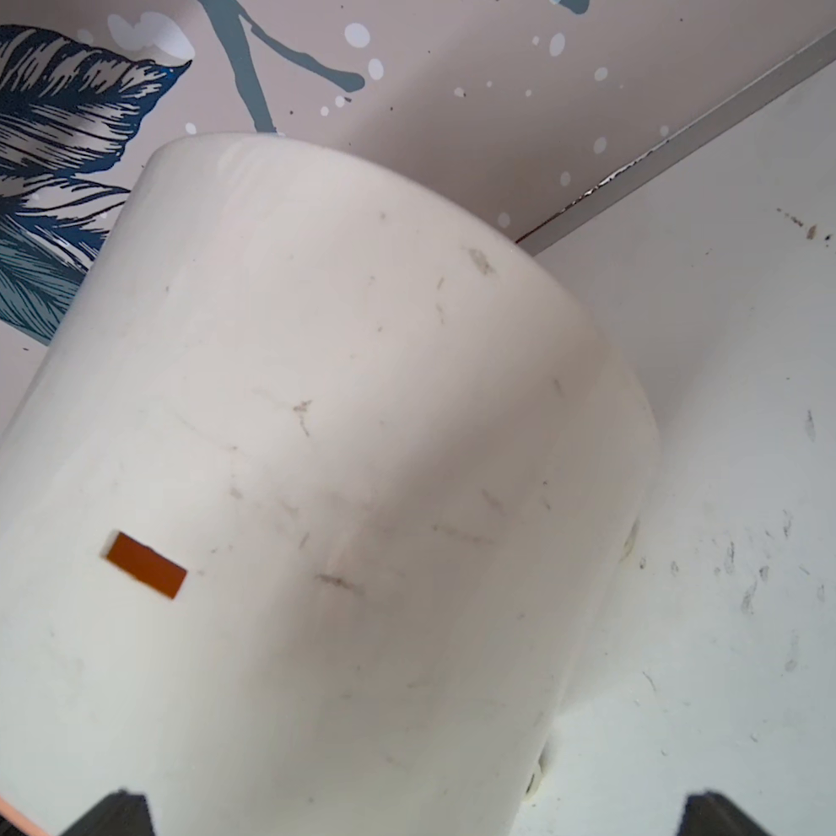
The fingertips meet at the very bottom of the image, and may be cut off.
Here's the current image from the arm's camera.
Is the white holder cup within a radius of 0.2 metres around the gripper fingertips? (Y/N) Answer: Y
